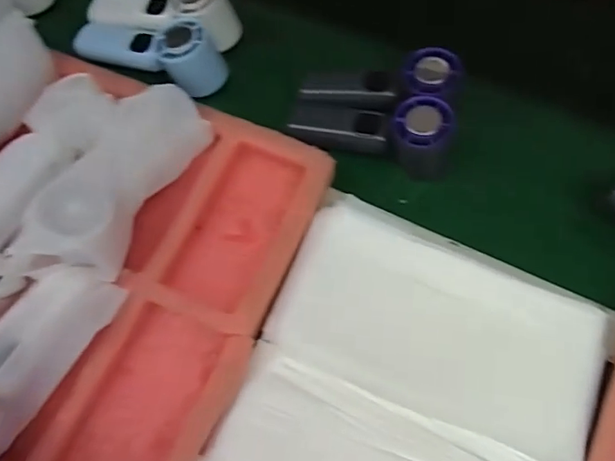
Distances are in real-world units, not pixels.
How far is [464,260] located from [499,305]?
0.156 feet

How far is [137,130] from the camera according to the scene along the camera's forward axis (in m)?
0.41

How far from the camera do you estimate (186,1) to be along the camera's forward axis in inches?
19.37

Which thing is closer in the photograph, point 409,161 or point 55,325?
point 55,325

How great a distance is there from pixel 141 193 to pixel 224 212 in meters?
0.07

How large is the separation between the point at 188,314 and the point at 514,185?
360mm

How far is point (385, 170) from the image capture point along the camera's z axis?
17.89 inches

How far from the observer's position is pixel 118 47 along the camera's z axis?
51.3 cm

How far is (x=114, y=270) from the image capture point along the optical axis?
15.94 inches

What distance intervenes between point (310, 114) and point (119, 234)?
198 mm

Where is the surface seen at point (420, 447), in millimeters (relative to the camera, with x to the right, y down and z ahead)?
(83, 157, 369)

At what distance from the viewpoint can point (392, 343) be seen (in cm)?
43.2

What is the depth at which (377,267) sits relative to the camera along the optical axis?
0.43 meters

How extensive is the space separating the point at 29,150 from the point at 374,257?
0.30 metres

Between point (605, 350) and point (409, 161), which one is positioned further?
point (409, 161)

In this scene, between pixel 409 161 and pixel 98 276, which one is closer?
pixel 98 276

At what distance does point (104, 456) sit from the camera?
385 mm

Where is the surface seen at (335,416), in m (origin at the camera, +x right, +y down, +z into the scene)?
(0.022, 0.137, 0.379)

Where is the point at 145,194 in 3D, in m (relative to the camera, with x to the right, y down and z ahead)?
(-0.131, -0.030, 0.425)

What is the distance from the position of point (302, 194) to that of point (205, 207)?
8.4 cm

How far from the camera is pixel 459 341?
1.396ft
